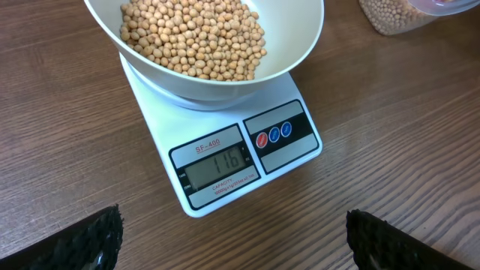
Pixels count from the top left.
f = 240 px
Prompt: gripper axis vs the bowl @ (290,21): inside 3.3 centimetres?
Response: no

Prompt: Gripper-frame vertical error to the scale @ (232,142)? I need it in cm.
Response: 3.2 down

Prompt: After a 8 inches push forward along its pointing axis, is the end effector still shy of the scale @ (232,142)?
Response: no

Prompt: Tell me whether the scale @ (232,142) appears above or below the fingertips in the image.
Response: above

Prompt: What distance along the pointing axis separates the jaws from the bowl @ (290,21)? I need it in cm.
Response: 16.6

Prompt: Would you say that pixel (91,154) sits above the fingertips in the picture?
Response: yes

